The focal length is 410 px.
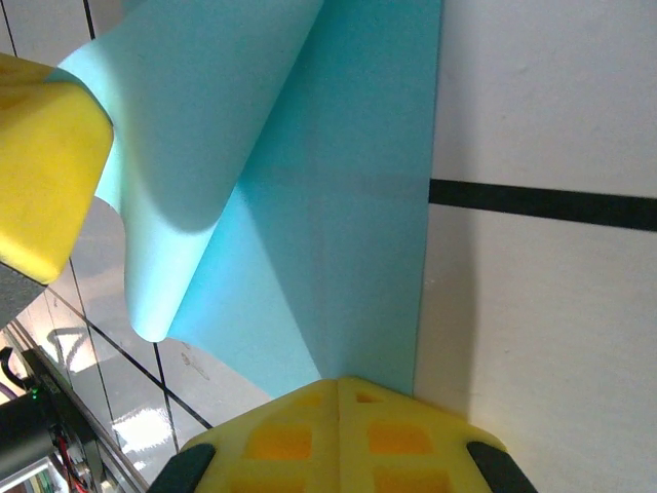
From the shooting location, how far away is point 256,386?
0.122 metres

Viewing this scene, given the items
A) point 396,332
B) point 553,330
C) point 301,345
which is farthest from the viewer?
point 301,345

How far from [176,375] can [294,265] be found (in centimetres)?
10.1

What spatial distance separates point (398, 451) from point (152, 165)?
0.073m

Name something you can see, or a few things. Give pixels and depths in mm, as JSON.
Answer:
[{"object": "paper", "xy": [339, 205], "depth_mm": 80}]

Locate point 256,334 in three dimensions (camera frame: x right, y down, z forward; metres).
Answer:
(-0.020, 0.023, 0.113)

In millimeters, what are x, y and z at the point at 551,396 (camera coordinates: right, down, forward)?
(34, 22, 61)

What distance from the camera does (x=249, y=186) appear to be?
0.097 m

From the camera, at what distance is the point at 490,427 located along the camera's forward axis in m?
0.070

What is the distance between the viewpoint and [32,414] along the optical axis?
0.365 meters

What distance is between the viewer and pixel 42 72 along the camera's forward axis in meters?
0.084

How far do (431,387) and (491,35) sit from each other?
0.059 m

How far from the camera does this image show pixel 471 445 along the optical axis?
0.202 feet

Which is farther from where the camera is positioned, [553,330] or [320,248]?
[320,248]

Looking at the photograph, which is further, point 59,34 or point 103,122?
point 59,34

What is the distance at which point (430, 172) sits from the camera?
2.54 inches

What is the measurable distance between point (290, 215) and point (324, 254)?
0.041 ft

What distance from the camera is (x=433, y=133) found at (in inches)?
2.46
